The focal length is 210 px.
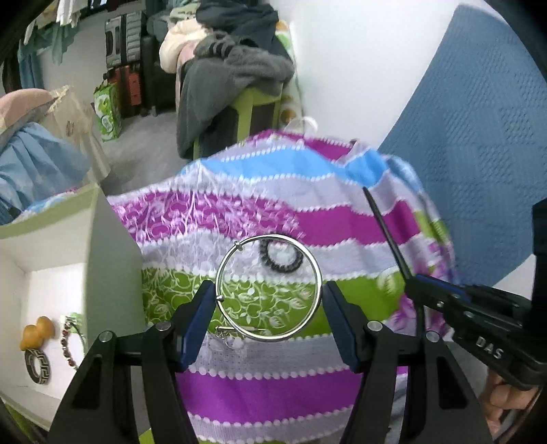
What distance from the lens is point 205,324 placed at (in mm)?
93

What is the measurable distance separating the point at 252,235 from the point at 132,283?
0.486 feet

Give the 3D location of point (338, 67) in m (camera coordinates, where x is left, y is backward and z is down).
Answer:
(-0.216, -0.485, -0.503)

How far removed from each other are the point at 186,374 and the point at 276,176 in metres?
0.279

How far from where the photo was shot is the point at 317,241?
10.54 inches

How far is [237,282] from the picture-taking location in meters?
0.215

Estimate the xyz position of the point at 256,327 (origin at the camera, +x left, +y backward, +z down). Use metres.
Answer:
(0.012, -0.191, 0.097)

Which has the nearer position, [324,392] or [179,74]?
[324,392]

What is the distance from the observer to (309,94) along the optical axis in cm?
67.0

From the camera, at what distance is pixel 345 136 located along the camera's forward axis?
1.864ft

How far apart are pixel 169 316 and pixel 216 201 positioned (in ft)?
0.492

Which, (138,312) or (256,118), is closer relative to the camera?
(138,312)

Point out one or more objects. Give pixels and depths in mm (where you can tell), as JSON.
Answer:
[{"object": "open box", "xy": [113, 246], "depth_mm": 132}, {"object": "striped cloth", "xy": [274, 393], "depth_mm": 150}, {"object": "silver bangle", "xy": [268, 289]}]

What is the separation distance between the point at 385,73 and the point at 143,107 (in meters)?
1.527

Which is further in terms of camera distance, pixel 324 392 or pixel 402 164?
pixel 402 164

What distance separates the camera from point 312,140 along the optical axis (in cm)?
38.2

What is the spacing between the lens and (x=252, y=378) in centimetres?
15.6

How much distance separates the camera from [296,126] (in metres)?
0.544
